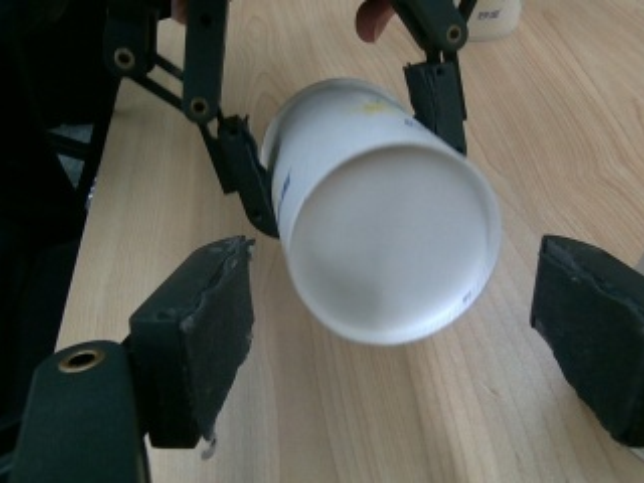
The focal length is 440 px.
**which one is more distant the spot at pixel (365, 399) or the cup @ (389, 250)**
spot at pixel (365, 399)

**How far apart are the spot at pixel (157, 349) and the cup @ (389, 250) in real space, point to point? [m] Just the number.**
0.062

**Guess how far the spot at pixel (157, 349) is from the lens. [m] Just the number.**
0.065

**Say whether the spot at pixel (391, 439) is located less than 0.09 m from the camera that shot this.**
No

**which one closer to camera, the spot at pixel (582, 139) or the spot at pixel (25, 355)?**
spot at pixel (582, 139)

